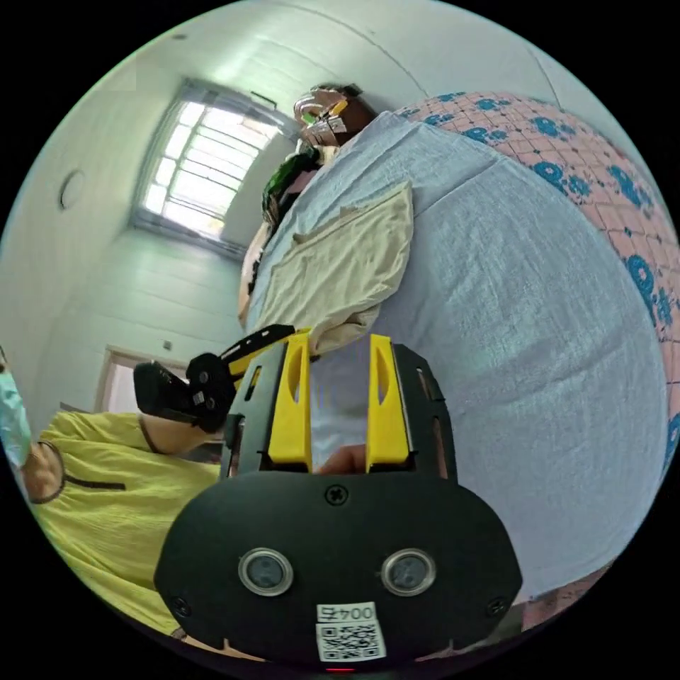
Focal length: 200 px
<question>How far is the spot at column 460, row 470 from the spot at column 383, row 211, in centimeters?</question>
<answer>41 centimeters.</answer>
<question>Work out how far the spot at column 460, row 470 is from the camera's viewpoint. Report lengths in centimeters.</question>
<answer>16 centimeters.</answer>
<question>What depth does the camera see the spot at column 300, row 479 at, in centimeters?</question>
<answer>5 centimeters.</answer>
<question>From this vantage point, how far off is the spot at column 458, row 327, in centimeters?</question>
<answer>20 centimeters.</answer>
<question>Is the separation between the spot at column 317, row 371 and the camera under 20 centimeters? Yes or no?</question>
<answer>No.</answer>
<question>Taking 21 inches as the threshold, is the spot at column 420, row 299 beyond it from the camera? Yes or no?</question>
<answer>No.</answer>
